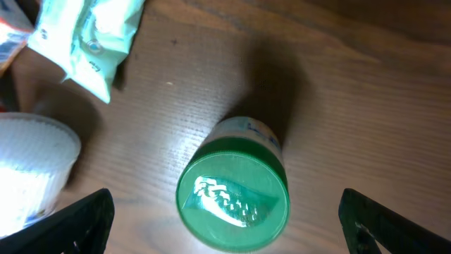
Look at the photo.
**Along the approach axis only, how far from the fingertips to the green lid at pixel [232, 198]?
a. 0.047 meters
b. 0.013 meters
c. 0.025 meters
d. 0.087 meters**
c. 0.025 meters

